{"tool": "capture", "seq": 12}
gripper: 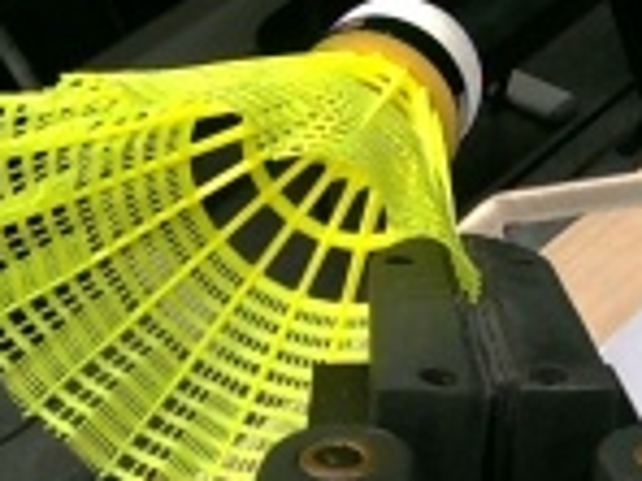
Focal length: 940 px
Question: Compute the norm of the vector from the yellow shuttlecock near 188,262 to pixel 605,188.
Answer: about 137 millimeters

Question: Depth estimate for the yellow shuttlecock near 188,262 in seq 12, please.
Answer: about 168 millimeters

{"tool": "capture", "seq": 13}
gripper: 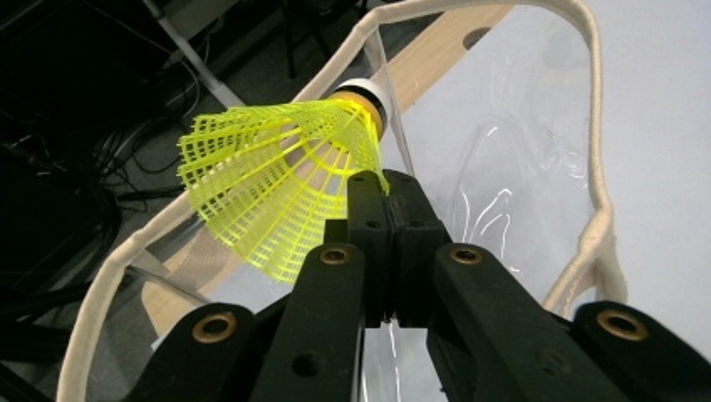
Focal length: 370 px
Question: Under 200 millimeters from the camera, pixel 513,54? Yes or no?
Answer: no

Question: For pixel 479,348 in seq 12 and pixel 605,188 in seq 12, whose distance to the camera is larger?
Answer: pixel 605,188 in seq 12

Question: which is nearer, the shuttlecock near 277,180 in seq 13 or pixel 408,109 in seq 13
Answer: the shuttlecock near 277,180 in seq 13

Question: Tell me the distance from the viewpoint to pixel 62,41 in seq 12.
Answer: about 1558 millimeters

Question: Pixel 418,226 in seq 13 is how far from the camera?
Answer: about 87 millimeters

